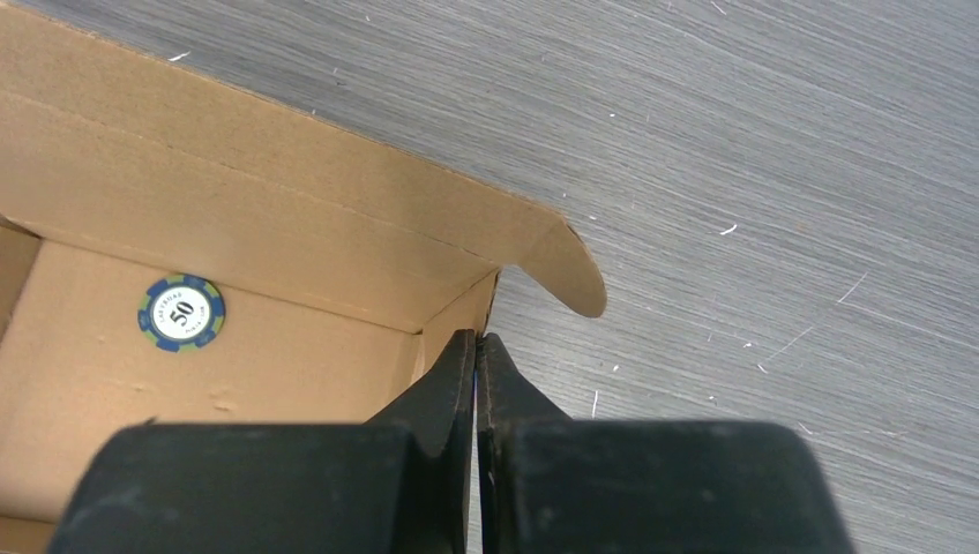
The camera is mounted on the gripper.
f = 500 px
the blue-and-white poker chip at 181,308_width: 1.5 inches
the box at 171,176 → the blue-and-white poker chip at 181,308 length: 5.3 inches
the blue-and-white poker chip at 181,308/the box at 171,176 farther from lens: the blue-and-white poker chip
